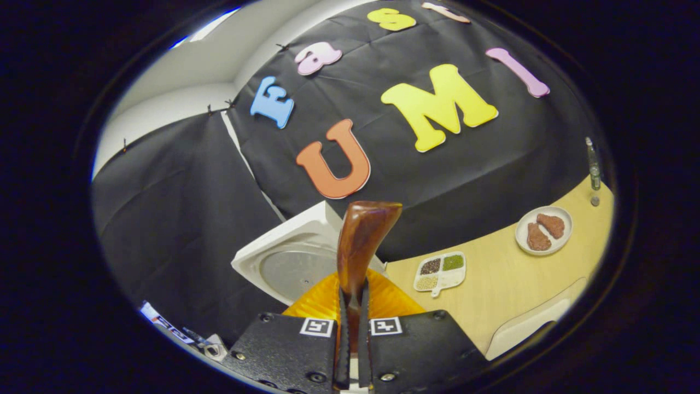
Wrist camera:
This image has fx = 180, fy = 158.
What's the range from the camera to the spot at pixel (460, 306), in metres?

It's about 0.282 m away.

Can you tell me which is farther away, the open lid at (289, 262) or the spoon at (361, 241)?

Looks like the open lid.

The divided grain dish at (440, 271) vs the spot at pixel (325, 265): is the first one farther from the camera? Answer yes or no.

Yes

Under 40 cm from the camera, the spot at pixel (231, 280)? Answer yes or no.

No

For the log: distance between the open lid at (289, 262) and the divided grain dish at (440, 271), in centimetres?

Looks like 46.1 cm.

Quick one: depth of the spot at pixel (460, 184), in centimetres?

That's 52.1 cm.

